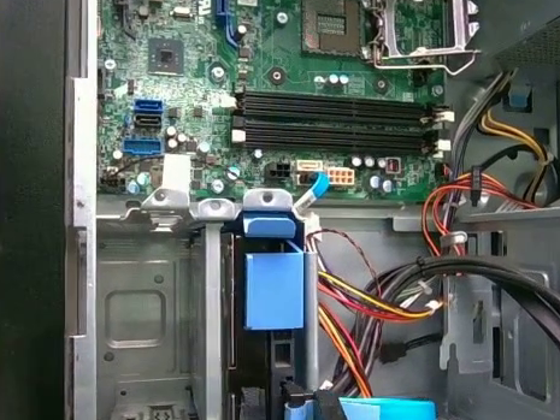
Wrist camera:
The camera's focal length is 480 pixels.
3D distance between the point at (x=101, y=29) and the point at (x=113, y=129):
6 cm
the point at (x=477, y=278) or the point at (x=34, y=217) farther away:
The point at (x=477, y=278)
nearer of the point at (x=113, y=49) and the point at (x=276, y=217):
The point at (x=276, y=217)
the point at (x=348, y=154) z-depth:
33 cm
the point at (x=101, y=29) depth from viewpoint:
29 cm
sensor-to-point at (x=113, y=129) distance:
29 cm
